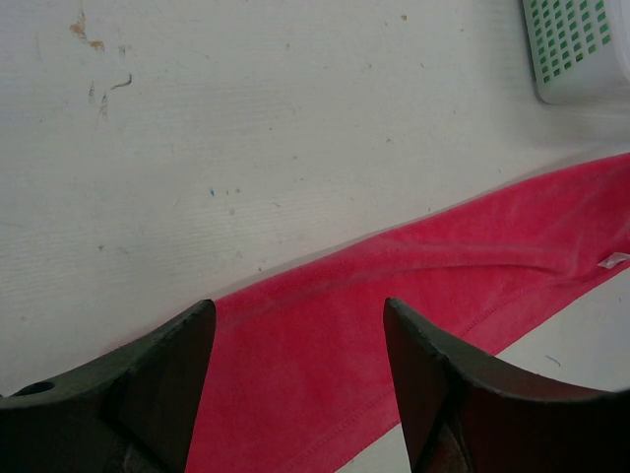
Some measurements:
Operator: To put the basket seen at <578, 36> dead centre, is aiming the camera a bit more to the right the correct fix?
A: yes
B: no
Robot: A
Operator: Is it true that the part of the basket seen at <578, 36> is anywhere but the left half of the image?
A: yes
B: no
Robot: A
